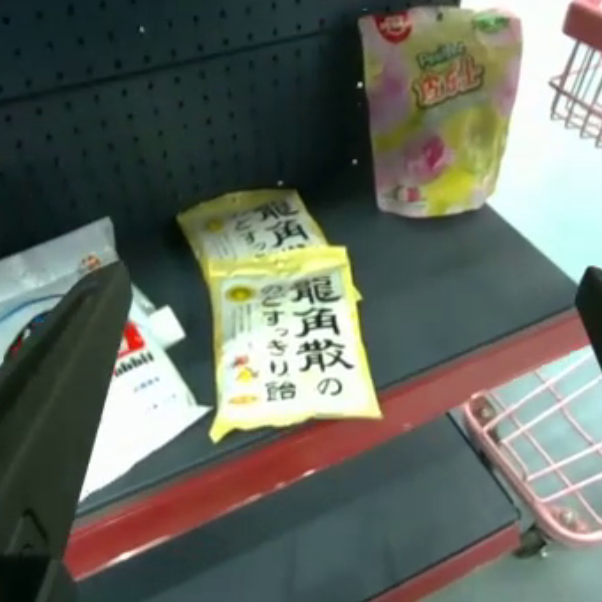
**Question:** Can I get the width of the yellow candy packet at x=289, y=353, in cm?
**Answer:** Roughly 12.3 cm.

